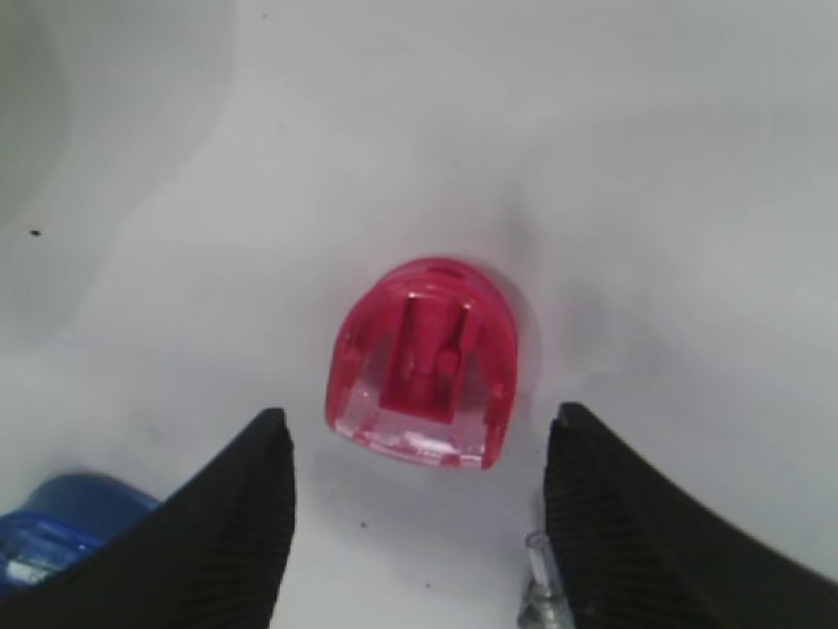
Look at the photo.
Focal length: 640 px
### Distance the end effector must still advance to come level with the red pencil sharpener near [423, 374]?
0.007 m.

